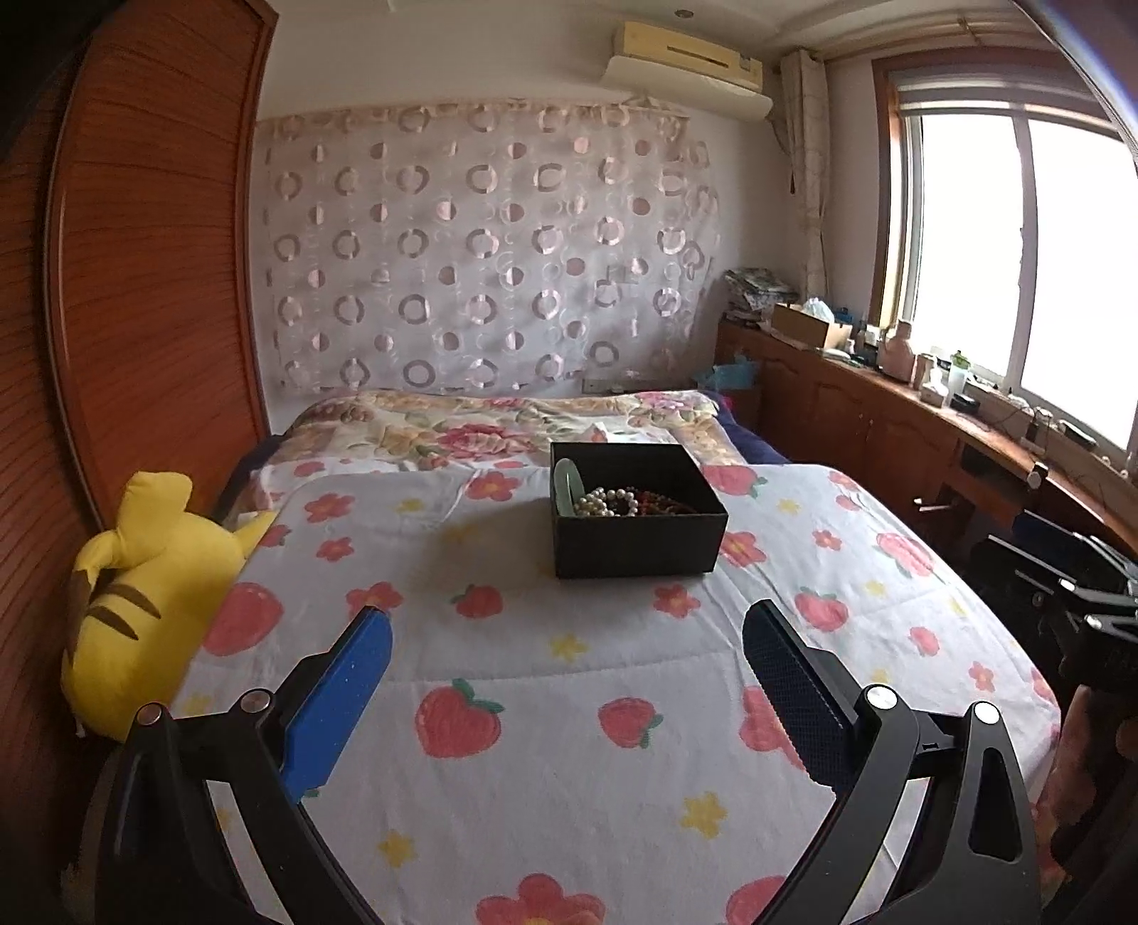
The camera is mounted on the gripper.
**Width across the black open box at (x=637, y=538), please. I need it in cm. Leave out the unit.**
13.4

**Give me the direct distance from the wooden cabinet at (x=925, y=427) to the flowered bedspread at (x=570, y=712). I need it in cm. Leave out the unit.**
146.4

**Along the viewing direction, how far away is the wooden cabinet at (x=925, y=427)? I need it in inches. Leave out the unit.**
41.8

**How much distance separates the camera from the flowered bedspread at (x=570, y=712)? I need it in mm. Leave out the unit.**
225

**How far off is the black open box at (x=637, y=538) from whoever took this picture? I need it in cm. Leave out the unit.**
31.1

